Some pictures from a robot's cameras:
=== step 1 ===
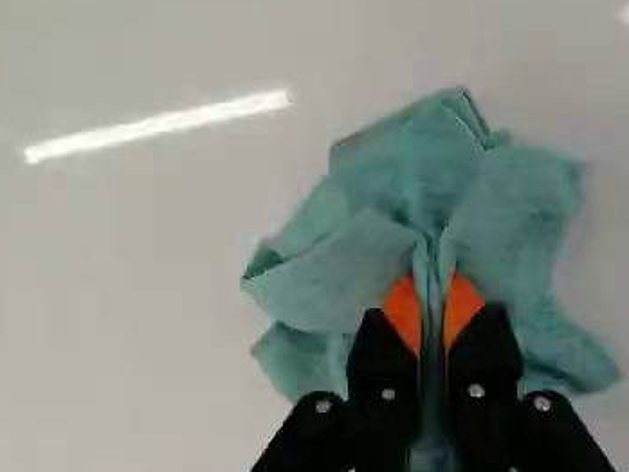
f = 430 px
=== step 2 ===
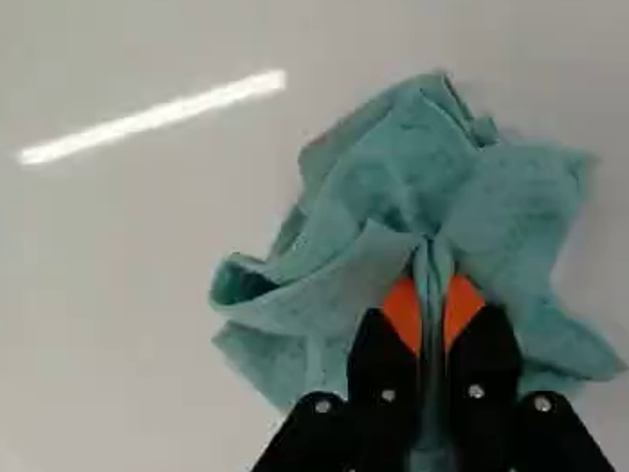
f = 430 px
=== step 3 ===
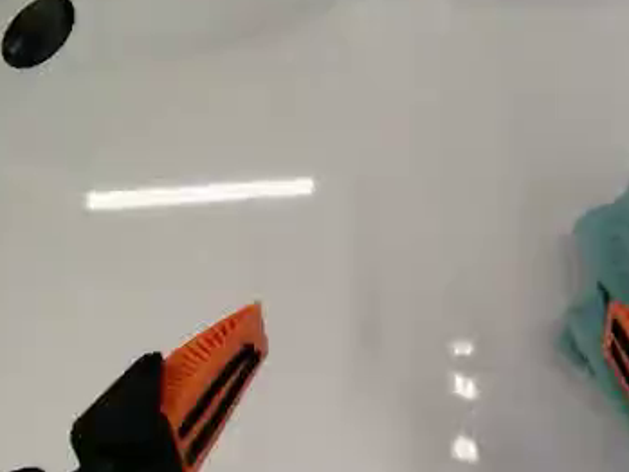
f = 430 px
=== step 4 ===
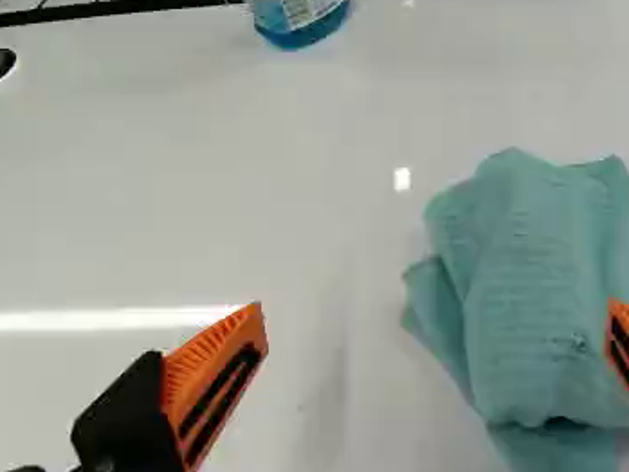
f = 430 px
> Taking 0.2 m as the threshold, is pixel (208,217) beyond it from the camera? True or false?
true
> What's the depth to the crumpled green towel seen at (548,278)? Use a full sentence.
Seen from the camera, the crumpled green towel seen at (548,278) lies at a depth of 0.183 m.
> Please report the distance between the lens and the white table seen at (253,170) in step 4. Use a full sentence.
The depth of the white table seen at (253,170) in step 4 is 0.363 m.
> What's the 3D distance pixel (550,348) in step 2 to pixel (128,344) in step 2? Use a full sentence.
The distance from pixel (550,348) in step 2 to pixel (128,344) in step 2 is 0.236 m.
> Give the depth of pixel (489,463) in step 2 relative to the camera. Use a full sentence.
The z-distance from the camera to pixel (489,463) in step 2 is 0.100 m.
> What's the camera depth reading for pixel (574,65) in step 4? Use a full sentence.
Looking through the camera, pixel (574,65) in step 4 is about 0.345 m away.
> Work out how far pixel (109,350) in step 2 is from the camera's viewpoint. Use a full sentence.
The range from the camera to pixel (109,350) in step 2 is 0.294 m.
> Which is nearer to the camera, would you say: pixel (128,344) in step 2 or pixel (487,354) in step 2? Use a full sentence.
Looking at pixel (128,344) in step 2 and pixel (487,354) in step 2, what sits nearer the lens is pixel (487,354) in step 2.
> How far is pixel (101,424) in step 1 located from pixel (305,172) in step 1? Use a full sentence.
A string stretched from pixel (101,424) in step 1 to pixel (305,172) in step 1 would measure 0.194 m.
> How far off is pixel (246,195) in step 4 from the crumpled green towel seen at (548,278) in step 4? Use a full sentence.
Going straight from the crumpled green towel seen at (548,278) in step 4 to pixel (246,195) in step 4 covers 0.234 m.
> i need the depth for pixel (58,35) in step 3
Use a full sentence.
Pixel (58,35) in step 3 sits 0.475 m from the camera.
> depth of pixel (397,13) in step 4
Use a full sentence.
Pixel (397,13) in step 4 has a depth from the camera of 0.455 m.
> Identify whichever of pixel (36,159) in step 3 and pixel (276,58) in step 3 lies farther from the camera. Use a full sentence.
Comparing pixel (276,58) in step 3 and pixel (36,159) in step 3, the more distant object is pixel (36,159) in step 3.
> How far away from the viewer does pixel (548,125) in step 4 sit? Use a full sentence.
As far as I can tell, pixel (548,125) in step 4 is 0.312 m from the camera.
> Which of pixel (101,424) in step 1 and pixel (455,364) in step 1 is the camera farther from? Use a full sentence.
Of pixel (101,424) in step 1 and pixel (455,364) in step 1, the one sitting further away is pixel (101,424) in step 1.
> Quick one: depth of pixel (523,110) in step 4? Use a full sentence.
The z-distance from the camera to pixel (523,110) in step 4 is 0.329 m.
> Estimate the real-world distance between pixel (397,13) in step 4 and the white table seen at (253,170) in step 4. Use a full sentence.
The distance from pixel (397,13) in step 4 to the white table seen at (253,170) in step 4 is 0.251 m.
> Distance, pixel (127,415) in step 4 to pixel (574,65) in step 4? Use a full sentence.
The distance separating pixel (127,415) in step 4 and pixel (574,65) in step 4 is roughly 0.409 m.
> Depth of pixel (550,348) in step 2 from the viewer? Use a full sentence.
The distance from the camera to pixel (550,348) in step 2 is 0.165 m.
